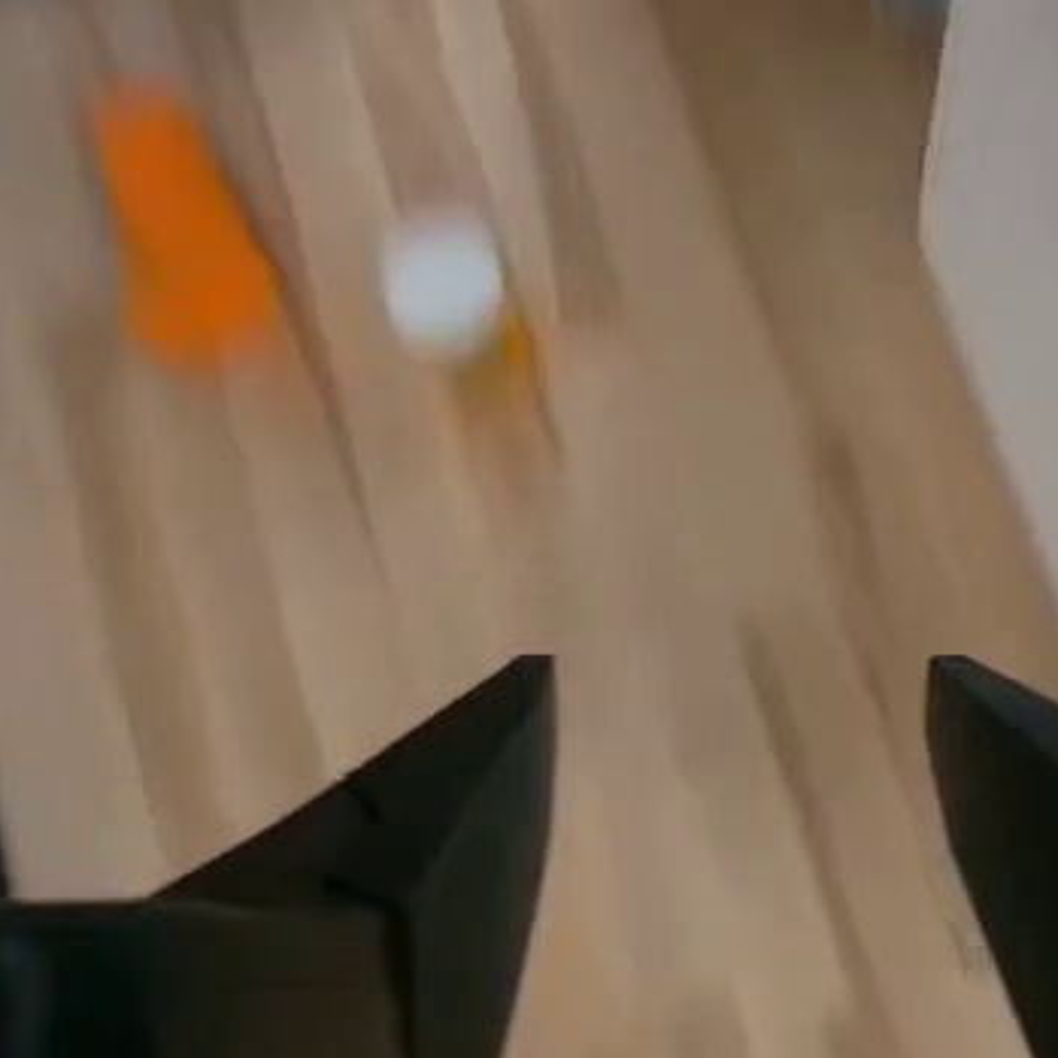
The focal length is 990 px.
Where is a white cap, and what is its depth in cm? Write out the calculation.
Pixel: (444, 259)
Edges: (385, 295), (502, 282)
Size in pixels = sqrt((502 - 385)^2 + (295 - 282)^2) = 118 px
Physical size ≈ 4.4 cm
Depth = focal length * physical size / size in pixels = 990 * 4.4 / 118 = 36.9 cm
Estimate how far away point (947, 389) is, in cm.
40.7
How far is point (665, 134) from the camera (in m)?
0.429
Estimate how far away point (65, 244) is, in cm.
44.2
